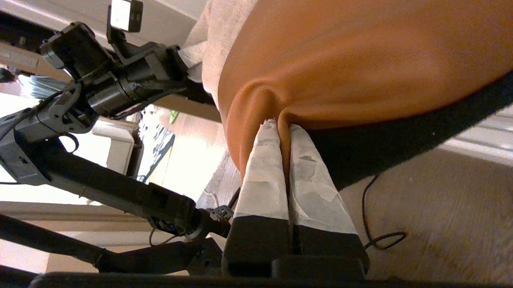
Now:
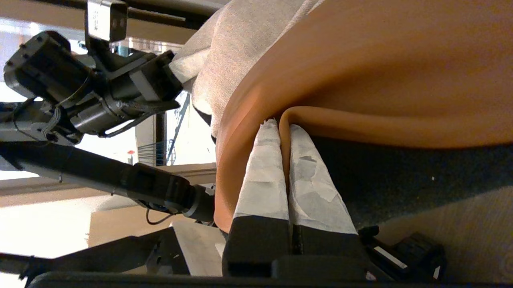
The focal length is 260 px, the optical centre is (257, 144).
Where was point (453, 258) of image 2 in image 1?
out of view
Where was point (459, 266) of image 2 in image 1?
out of view
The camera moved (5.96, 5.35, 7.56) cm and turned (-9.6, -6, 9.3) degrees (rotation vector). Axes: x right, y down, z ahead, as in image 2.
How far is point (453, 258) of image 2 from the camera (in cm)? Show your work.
In image 1: out of view, so can't triangulate
Depth ≈ 56.1 cm
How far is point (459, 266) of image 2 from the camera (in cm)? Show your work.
In image 1: out of view, so can't triangulate
Depth ≈ 55.3 cm
